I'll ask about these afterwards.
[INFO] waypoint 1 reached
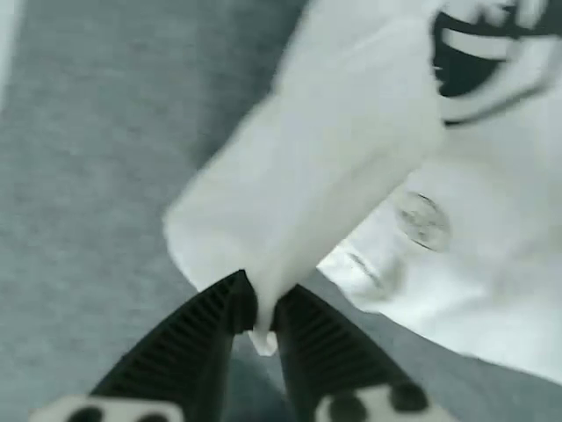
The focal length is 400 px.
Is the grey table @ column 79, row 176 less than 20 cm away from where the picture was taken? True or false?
false

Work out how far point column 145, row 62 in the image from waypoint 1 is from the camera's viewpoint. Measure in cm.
26.4 cm

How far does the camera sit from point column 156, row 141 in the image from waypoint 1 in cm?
27.1 cm

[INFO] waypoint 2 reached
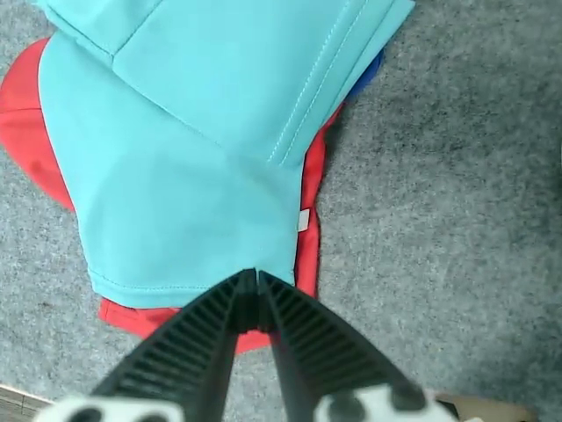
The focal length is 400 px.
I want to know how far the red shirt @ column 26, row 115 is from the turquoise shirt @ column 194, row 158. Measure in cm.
12.8 cm

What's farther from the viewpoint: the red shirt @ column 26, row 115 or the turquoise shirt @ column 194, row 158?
the red shirt

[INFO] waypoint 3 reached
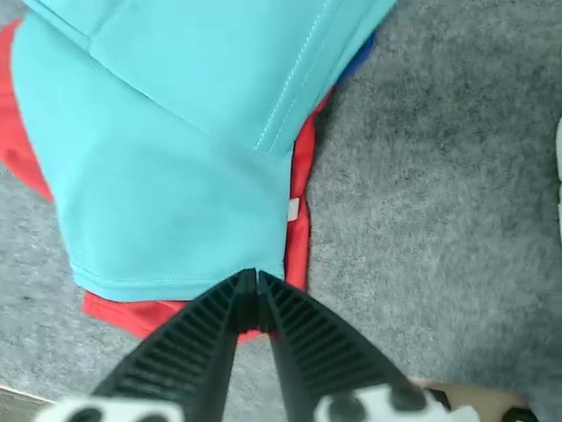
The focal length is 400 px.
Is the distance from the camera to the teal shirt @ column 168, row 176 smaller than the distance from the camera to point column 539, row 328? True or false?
true

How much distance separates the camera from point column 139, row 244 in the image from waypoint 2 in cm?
22.5 cm

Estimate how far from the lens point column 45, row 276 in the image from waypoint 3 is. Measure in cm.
28.1 cm

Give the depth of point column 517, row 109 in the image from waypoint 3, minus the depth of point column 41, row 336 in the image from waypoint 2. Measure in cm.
-8.1 cm

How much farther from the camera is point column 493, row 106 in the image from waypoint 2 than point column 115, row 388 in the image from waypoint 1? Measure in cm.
14.7 cm

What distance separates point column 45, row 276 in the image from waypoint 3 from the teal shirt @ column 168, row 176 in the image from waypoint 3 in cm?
15.5 cm

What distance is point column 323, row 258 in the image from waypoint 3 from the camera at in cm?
24.9 cm

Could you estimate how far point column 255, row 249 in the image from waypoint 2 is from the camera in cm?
22.8 cm

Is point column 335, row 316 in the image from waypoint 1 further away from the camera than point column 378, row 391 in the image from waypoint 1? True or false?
true

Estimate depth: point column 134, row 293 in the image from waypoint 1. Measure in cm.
30.0 cm

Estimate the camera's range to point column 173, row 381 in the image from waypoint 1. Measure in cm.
8.4 cm

